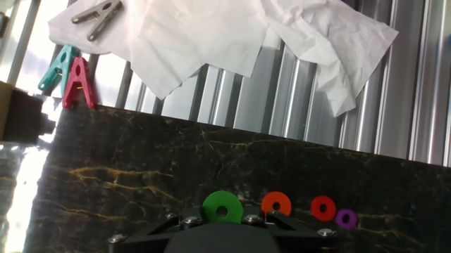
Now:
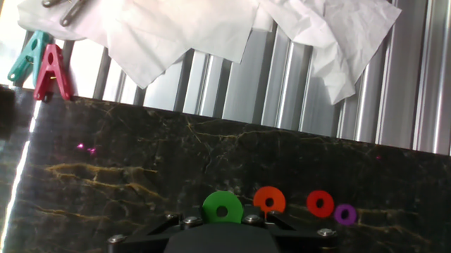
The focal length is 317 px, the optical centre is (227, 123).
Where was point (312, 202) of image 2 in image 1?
[316, 206]
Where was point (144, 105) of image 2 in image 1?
[162, 114]
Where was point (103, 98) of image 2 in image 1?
[125, 107]
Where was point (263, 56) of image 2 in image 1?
[271, 72]
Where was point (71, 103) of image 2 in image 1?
[95, 111]
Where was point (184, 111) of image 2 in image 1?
[198, 120]
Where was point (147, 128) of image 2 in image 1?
[164, 135]
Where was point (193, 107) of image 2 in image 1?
[207, 117]
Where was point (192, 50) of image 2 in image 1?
[207, 65]
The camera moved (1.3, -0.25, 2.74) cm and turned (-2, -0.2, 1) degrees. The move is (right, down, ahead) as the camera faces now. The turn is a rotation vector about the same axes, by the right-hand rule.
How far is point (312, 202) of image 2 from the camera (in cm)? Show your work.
Match in image 1: (316, 206)
Lens distortion: small
Without the rotation = (316, 206) rotated by (2, 0.2, -1) degrees = (318, 193)
Disparity in y = 193 - 202 = -9 px, too small to triangulate
Depth by eye ≈ 30.6 cm
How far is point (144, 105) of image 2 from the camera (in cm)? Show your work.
Match in image 1: (162, 114)
Lens distortion: small
Without the rotation = (162, 114) rotated by (2, 0.2, -1) degrees = (163, 104)
Disparity in x = 163 - 144 = 19 px
Pixels from centre = 163 - 227 = -64 px
Depth = (focal length * move right - pixels from centre * move ahead) / disparity = (317 * 1.3 - (-64) * 2.74) / 19 = (412.1 - (-175.36)) / 19 = 587.46 / 19 = 30.9 cm
